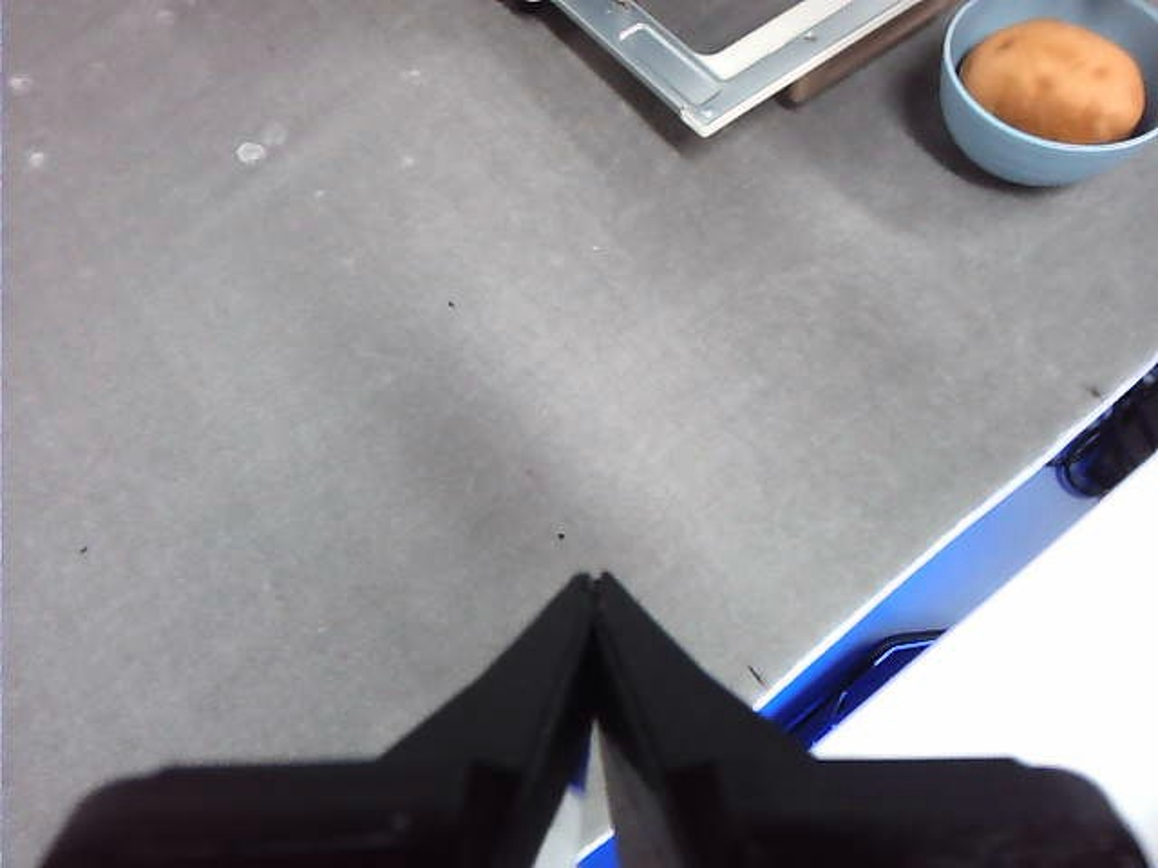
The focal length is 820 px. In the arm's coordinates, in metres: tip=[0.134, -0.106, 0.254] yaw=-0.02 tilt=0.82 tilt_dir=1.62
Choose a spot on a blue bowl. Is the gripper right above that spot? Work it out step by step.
Blue bowl: pixel (1023, 158)
Spot straight below the gripper: (642, 768)
Offset right in the image ≈ 0.201 m
Offset up in the image ≈ 0.279 m
Image right, in the arm's axes = (cos(yaw), sin(yaw)) = (cos(-0.02), sin(-0.02)) = (1.000, -0.020)
Image up, in the arm's axes = (-sin(yaw), cos(yaw)) = (0.020, 1.000)
Move = offset right * image right + offset up * image up = 0.201 * (1.000, -0.020) + 0.279 * (0.020, 1.000) = (0.207, 0.275) m
New position = tip + move = (0.134, -0.106) + (0.207, 0.275) = (0.341, 0.169) m
Length of the move = sqrt(0.207^2 + 0.275^2) = 0.344 m
Lined up (within 0.02 m)? 0.344 >= 0.02, so no
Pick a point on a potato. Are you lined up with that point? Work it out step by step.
Potato: pixel (1055, 80)
Spot straight below the gripper: (642, 768)
Offset right in the image ≈ 0.221 m
Offset up in the image ≈ 0.315 m
Image right, in the arm's axes = (cos(yaw), sin(yaw)) = (cos(-0.02), sin(-0.02)) = (1.000, -0.020)
Image up, in the arm's axes = (-sin(yaw), cos(yaw)) = (0.020, 1.000)
Move = offset right * image right + offset up * image up = 0.221 * (1.000, -0.020) + 0.315 * (0.020, 1.000) = (0.227, 0.311) m
New position = tip + move = (0.134, -0.106) + (0.227, 0.311) = (0.361, 0.205) m
Length of the move = sqrt(0.227^2 + 0.311^2) = 0.385 m
Lined up (within 0.02 m)? 0.385 >= 0.02, so no
